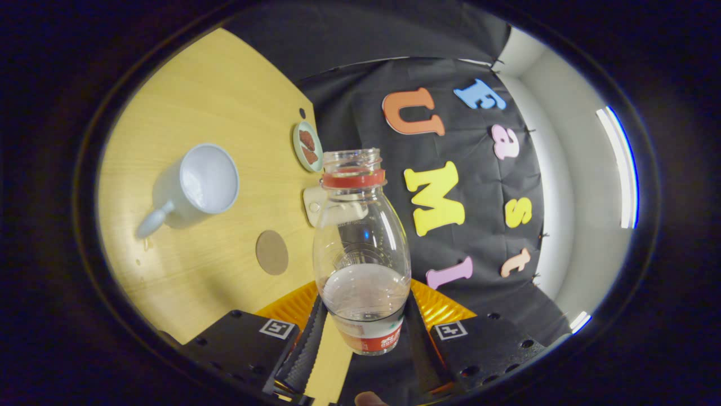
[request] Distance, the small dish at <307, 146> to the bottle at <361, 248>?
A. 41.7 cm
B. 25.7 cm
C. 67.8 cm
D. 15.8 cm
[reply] C. 67.8 cm
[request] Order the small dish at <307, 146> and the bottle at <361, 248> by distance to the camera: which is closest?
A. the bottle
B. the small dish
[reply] A. the bottle
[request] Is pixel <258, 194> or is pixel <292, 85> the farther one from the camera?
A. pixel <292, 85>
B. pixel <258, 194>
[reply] A. pixel <292, 85>
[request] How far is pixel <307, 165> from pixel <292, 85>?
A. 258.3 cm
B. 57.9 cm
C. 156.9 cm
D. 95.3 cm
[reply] B. 57.9 cm
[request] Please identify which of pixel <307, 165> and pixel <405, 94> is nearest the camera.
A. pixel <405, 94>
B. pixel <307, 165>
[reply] B. pixel <307, 165>
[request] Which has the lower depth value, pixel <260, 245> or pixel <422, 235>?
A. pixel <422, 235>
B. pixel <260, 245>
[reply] B. pixel <260, 245>
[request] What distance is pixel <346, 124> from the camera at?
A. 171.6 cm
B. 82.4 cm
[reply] B. 82.4 cm
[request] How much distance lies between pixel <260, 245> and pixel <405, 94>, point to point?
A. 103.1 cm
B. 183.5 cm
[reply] A. 103.1 cm
